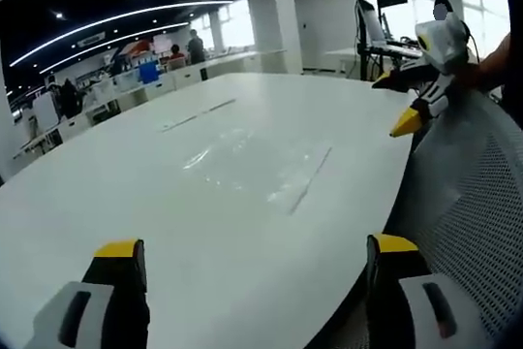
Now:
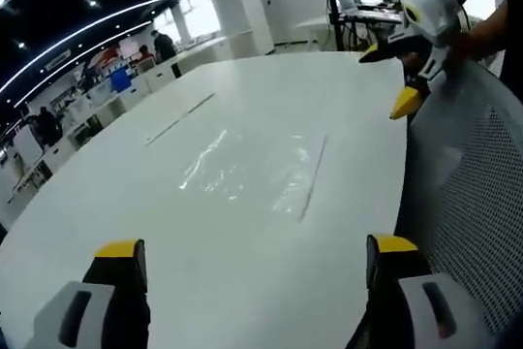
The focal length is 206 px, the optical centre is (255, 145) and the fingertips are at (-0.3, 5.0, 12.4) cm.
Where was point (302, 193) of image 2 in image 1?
[298, 191]
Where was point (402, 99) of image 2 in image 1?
[403, 118]
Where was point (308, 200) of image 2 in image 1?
[302, 196]
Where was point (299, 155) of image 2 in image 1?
[303, 160]
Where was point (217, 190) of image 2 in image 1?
[220, 181]
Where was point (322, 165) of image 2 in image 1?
[322, 170]
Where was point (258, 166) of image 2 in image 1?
[263, 164]
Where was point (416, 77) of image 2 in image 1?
[419, 99]
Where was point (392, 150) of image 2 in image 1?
[391, 165]
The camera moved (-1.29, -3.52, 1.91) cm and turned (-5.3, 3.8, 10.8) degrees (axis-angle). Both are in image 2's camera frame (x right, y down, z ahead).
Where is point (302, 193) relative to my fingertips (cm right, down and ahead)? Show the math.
Match in image 1: (298, 191)
Lens distortion: small
Corrected for the turn = (298, 191) rotated by (5.3, -3.8, -10.8) degrees = (289, 164)
Shift in y = 164 - 193 = -29 px
Pixels from centre = 164 - 145 = 19 px
Depth = (focal length * move down - pixels from centre * move ahead) / shift = (206 * (-3.52) - 19 * 1.91) / (-29) = (-725.12 - 36.29) / (-29) = -761.41 / (-29) = 26.3 cm
Right of the camera: about 6.1 cm
Down from the camera: about 6.3 cm
Offset = (right, down, depth) - fingertips = (6.1, 6.3, 26.3) - (-0.3, 5.0, 12.4) = (6.4, 1.3, 13.9) cm
Between the fingers? no
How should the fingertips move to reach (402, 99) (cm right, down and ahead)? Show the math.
Match in image 1: (403, 118)
Lens distortion: too large to triangulate
Depth: about 20.6 cm
Right of the camera: about 18.4 cm
Down from the camera: about -5.8 cm
Offset = (right, down, depth) - fingertips = (18.4, -5.8, 20.6) - (-0.3, 5.0, 12.4) = (18.7, -10.8, 8.2) cm
Between the fingers? no
